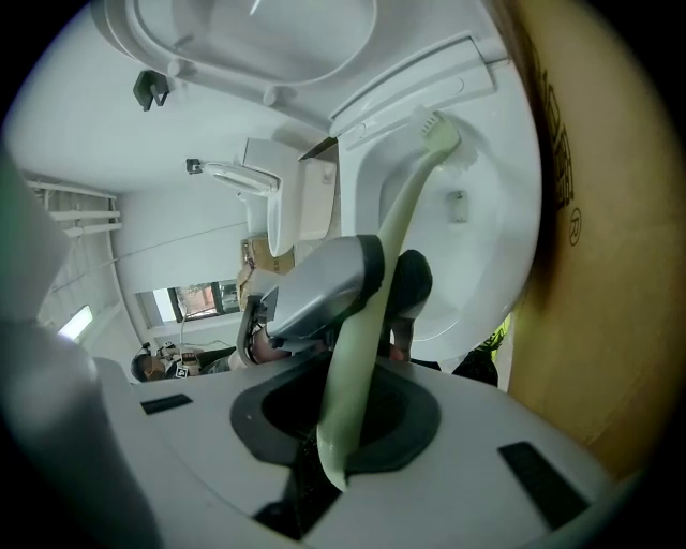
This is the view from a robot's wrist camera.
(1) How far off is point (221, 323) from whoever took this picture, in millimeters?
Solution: Approx. 2902 millimeters
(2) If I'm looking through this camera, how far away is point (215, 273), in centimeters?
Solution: Approx. 247.8 centimeters
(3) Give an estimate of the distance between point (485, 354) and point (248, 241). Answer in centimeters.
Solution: Approx. 270.6 centimeters
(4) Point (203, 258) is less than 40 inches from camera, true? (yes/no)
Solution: No
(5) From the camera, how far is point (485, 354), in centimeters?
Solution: Approx. 37.0 centimeters
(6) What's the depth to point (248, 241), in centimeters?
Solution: Approx. 221.4 centimeters
